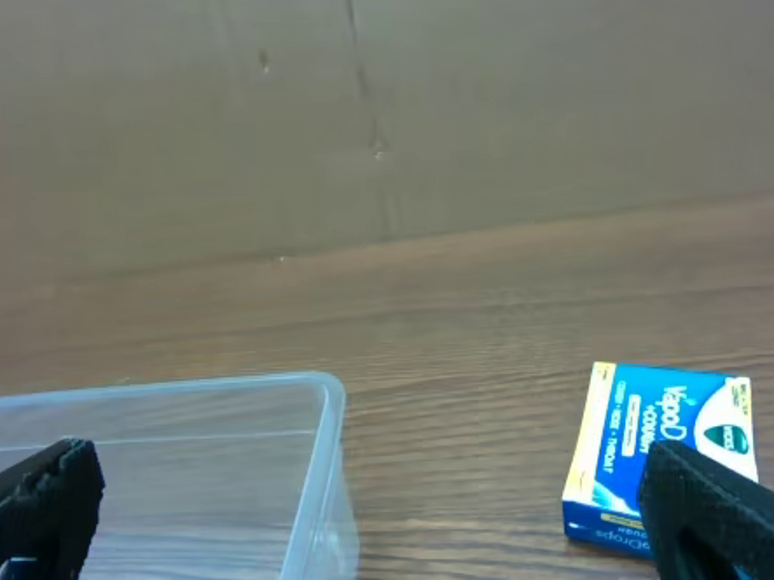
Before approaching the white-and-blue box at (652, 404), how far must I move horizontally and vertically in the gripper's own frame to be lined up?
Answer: right by 154 millimetres and down by 122 millimetres
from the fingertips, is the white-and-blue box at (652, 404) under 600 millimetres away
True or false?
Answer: true
